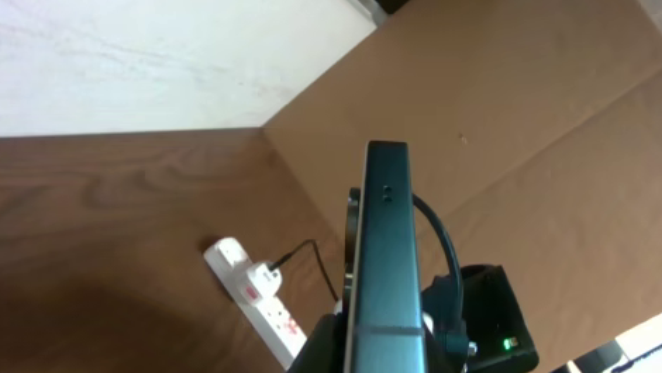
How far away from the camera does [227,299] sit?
2.130 ft

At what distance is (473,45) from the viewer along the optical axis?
2.901 ft

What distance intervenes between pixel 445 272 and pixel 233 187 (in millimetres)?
475

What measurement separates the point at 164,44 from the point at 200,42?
5.7 centimetres

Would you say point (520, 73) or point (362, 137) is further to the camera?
point (362, 137)

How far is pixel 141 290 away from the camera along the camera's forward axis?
1.788 ft

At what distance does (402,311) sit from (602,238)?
94.6cm

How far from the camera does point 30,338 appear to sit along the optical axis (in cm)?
42.2

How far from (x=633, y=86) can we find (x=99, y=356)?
91.3 cm

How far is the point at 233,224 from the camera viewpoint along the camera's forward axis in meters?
0.771

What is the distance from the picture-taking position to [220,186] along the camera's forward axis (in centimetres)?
81.1

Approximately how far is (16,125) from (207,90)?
0.274 m

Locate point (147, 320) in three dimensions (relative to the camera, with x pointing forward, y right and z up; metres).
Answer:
(0.528, -0.201, -0.148)

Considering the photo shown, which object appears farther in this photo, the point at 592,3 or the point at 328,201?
the point at 328,201

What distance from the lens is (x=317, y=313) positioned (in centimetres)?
81.6

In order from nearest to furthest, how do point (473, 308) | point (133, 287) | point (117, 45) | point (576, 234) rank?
point (473, 308)
point (117, 45)
point (133, 287)
point (576, 234)

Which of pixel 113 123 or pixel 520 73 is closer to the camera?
pixel 113 123

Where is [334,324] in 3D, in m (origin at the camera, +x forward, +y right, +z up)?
(0.086, 0.001, -0.026)

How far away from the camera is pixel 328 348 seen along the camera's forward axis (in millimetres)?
77

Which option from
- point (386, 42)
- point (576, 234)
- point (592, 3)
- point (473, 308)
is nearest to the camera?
point (473, 308)

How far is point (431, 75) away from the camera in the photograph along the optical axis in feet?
3.034

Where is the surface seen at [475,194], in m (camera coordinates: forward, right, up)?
(0.928, 0.301, -0.017)

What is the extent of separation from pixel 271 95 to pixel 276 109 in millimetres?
117
